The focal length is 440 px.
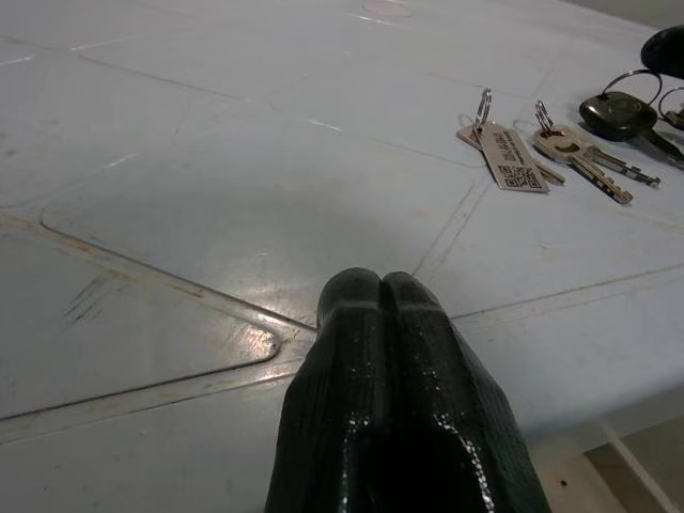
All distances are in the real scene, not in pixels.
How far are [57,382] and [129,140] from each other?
4.02 inches

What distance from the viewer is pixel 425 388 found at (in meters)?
0.06

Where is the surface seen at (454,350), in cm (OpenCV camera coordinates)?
(1.8, 1.5, 6.9)

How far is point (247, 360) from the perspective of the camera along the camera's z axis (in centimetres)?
10.1

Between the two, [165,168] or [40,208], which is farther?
[165,168]

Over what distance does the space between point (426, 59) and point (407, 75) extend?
43mm

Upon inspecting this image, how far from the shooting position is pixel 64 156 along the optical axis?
5.87 inches

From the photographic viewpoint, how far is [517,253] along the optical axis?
0.474 feet

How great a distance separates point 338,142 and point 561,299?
0.11 metres

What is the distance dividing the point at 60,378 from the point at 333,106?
0.539 feet

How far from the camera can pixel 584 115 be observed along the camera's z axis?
23.6 cm

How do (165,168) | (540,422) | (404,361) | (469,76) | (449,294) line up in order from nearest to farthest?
(404,361), (540,422), (449,294), (165,168), (469,76)

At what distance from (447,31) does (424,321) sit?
358mm

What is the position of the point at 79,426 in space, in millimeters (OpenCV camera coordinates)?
(-53, 34, 85)

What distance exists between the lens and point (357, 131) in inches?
7.60

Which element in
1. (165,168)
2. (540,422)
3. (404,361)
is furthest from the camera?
(165,168)

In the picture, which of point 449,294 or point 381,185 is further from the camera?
point 381,185

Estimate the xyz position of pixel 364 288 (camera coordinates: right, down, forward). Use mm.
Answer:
(4, 7, 94)

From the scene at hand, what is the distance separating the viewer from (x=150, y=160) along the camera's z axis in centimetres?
15.4

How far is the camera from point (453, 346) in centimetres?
7.0

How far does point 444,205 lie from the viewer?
0.16 m

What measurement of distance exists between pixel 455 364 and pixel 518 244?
9.5 cm
